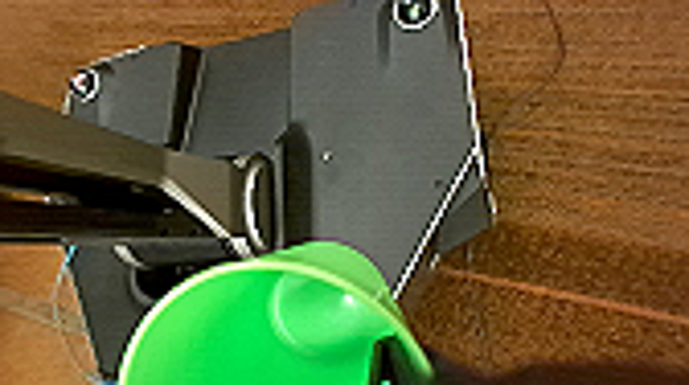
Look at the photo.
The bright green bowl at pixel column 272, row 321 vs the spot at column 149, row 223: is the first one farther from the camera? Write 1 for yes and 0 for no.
0
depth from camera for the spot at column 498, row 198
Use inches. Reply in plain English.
The estimated depth of the spot at column 498, row 198 from the camera is 26.6in.
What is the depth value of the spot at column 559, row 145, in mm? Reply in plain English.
From where the picture was taken, the spot at column 559, row 145 is about 649mm away.
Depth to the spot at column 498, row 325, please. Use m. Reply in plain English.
The z-distance from the camera to the spot at column 498, row 325 is 0.647m.
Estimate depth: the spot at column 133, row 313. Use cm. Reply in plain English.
In camera coordinates, the spot at column 133, row 313 has a depth of 49.9cm.
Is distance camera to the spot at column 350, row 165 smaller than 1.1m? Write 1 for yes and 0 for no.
1
